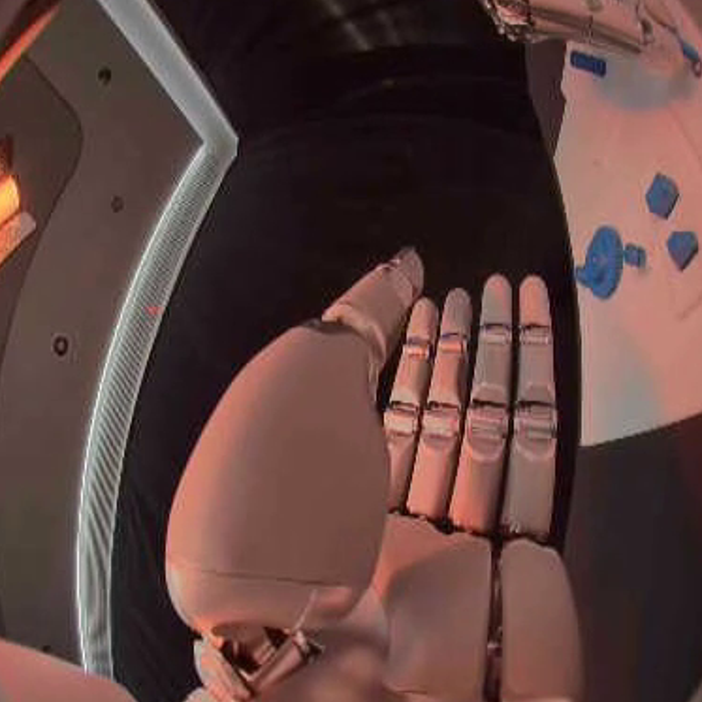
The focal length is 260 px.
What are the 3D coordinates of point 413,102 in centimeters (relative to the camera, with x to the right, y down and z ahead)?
(31.9, -103.9, 107.0)

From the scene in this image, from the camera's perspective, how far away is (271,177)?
1.209 m

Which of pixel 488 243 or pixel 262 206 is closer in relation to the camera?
pixel 488 243

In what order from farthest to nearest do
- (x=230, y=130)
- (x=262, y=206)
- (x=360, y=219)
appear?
(x=230, y=130), (x=262, y=206), (x=360, y=219)

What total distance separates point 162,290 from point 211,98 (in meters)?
1.125

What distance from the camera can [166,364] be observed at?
103.6 cm

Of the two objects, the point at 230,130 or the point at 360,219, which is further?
the point at 230,130

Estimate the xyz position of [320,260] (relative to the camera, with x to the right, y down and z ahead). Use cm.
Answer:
(-11.1, -26.6, 90.8)

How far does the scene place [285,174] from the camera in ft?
3.864

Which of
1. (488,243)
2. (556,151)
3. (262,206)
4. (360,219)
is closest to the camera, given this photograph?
(556,151)

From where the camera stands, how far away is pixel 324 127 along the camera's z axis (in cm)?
122.2

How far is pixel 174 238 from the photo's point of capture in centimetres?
120.1

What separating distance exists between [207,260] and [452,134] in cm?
126.4

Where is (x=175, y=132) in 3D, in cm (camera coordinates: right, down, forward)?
(-104.7, -105.9, 110.9)

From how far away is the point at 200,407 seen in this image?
2.940ft

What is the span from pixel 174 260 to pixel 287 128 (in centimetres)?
94.5

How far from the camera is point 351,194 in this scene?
3.180ft

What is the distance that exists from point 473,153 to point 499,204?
0.848 ft

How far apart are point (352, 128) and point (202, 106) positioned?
3.461 feet

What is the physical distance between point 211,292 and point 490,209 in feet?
3.869

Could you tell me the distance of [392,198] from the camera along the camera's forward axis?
89.8 cm

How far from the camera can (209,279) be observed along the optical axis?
3.615ft

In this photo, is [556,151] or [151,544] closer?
[556,151]
